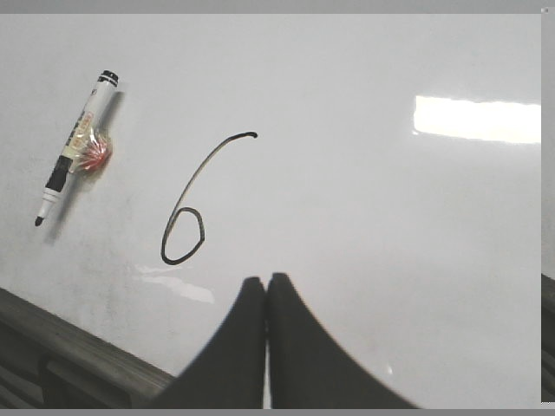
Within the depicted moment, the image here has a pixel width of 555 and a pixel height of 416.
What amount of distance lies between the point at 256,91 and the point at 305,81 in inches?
1.56

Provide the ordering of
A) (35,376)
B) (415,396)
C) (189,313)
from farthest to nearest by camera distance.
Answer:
(35,376)
(189,313)
(415,396)

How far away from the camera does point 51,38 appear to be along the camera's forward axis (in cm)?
46.1

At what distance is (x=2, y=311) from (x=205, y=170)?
20.5 cm

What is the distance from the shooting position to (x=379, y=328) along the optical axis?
0.23 meters

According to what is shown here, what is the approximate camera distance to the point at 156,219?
31.9 cm

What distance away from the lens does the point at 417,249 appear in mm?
238

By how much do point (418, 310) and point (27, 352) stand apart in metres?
0.30

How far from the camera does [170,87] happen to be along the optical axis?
1.180ft

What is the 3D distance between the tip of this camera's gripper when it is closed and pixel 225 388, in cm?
5.1

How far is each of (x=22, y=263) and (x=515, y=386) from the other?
0.37 meters

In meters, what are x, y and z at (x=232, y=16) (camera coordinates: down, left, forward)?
(-0.153, 0.040, 0.359)

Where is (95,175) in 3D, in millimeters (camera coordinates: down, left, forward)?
(-20, 157, 361)

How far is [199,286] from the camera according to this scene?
28.5 cm

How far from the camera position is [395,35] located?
29.0 centimetres

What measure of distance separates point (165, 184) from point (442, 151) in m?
0.20

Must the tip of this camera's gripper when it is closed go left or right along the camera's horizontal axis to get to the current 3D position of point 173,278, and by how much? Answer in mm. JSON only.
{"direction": "left", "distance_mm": 76}

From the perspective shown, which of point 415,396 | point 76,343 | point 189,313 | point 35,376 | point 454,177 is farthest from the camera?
point 35,376

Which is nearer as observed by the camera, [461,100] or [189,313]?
[461,100]

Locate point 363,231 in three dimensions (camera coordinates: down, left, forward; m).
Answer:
(0.020, -0.049, 0.253)

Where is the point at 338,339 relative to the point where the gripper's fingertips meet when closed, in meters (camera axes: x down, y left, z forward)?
(0.047, -0.032, 0.123)

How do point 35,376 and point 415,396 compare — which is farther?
point 35,376

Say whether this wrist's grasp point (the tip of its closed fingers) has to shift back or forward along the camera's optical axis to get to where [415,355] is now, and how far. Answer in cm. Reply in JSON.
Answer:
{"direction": "forward", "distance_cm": 10.6}

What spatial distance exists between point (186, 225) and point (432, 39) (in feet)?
0.69

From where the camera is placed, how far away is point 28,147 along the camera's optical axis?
41.5cm

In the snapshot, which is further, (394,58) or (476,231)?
(394,58)

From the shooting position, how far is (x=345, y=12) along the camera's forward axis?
313mm
